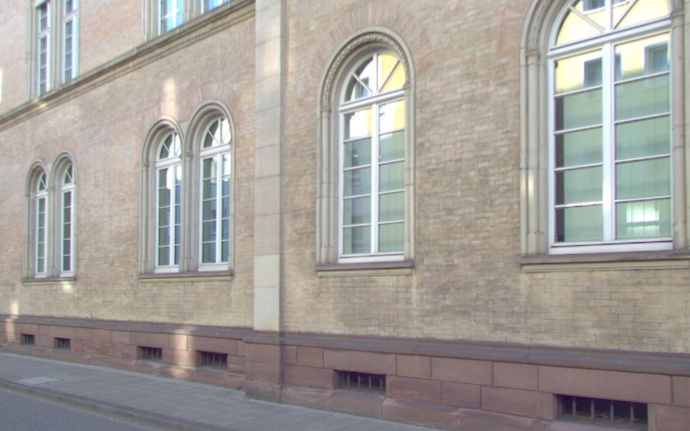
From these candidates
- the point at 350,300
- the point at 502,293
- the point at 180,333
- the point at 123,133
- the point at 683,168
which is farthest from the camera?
the point at 123,133

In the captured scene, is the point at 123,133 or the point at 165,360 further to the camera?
the point at 123,133

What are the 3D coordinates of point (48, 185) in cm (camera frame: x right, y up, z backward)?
(-684, 68, -1466)

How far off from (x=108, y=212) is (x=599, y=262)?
976 centimetres

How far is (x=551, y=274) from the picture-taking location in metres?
6.33

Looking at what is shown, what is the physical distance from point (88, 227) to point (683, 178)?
36.6 ft

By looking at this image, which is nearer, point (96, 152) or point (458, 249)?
point (458, 249)

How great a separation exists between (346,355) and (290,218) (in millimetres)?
2047

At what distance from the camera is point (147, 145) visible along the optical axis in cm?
1198

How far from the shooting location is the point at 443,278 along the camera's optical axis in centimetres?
712

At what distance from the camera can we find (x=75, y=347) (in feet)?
43.0

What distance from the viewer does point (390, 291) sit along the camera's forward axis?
7.56 meters

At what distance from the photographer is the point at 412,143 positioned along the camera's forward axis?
756 cm

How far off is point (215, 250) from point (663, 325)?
7.14 m

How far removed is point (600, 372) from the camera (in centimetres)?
585

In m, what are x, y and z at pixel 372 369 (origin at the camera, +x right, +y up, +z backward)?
(0.32, -1.79, -7.55)

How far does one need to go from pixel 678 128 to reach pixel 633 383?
2.42 m

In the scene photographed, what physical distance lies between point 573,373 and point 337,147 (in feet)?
13.4

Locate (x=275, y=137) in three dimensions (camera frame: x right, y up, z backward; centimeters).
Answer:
(-97, 104, -900)

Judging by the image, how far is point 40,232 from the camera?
15.6m

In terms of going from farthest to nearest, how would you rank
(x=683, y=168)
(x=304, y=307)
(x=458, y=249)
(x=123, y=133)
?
(x=123, y=133), (x=304, y=307), (x=458, y=249), (x=683, y=168)

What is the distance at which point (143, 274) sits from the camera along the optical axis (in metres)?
11.7

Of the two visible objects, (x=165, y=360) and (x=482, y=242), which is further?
(x=165, y=360)
